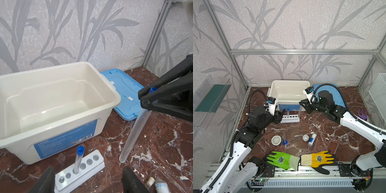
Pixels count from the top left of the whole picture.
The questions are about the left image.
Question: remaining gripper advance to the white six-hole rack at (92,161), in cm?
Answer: 17.7 cm

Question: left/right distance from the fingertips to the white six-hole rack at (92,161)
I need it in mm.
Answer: Right: 13 mm

